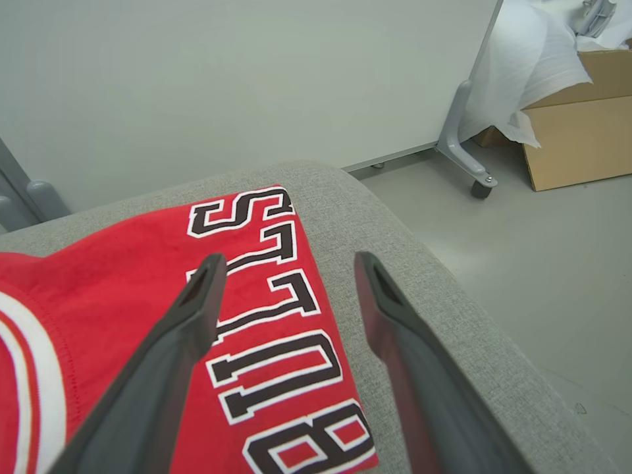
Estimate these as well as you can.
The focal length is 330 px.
A string stretched from the point at (98, 76) to the point at (557, 86) would measure 85.3 cm.
A string stretched from the point at (449, 45) to the point at (462, 222) would measure 37.1 cm.
A string stretched from the point at (430, 266) to the point at (0, 185) would measure 59.0 cm.
Relative to the camera, the point at (557, 86) sits at a depth of 70.5 cm.
Between the point at (98, 76) and the point at (430, 266), the lens is nearest to the point at (430, 266).
Of the point at (462, 222) and the point at (0, 185), the one nearer the lens is the point at (0, 185).
The camera's distance to the point at (533, 234) comes out to 76.1 cm.
